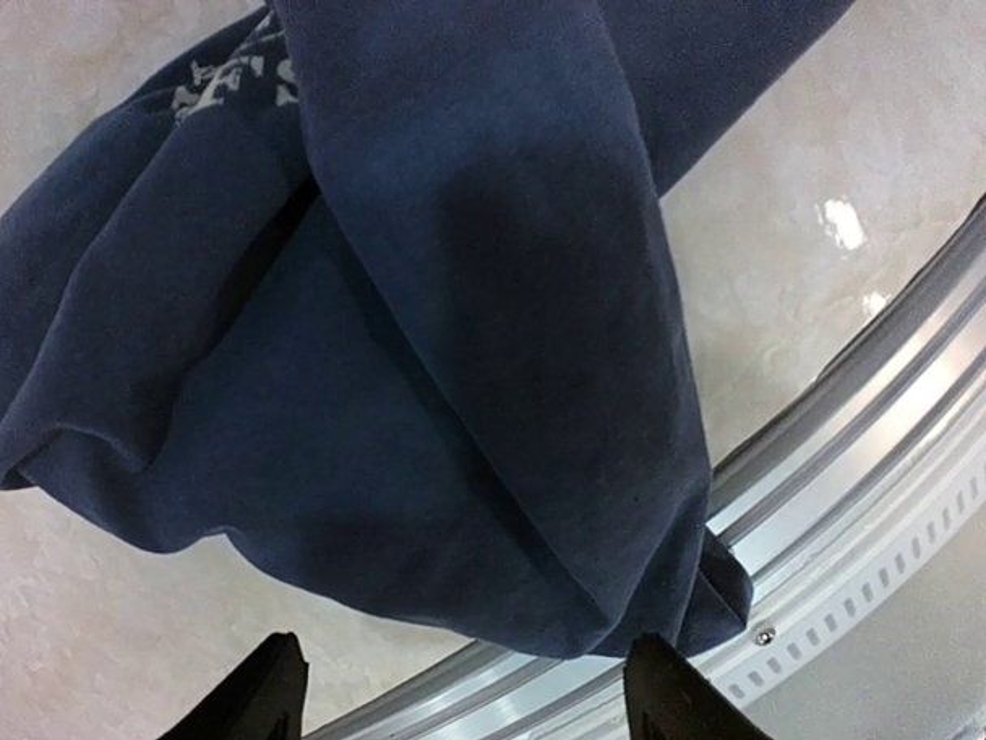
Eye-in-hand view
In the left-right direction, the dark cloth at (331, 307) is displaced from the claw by 2.6 cm to the left.
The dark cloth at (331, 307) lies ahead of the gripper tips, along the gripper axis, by 4.0 cm.
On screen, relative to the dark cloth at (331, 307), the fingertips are lower.
